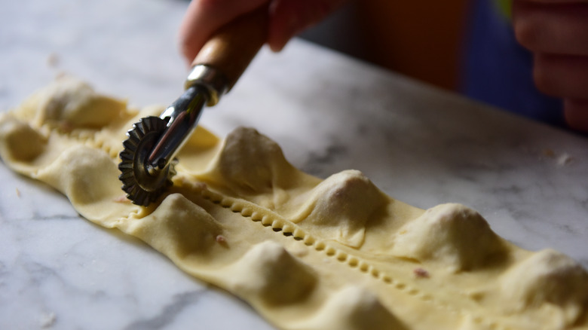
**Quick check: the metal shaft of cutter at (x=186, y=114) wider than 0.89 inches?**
no

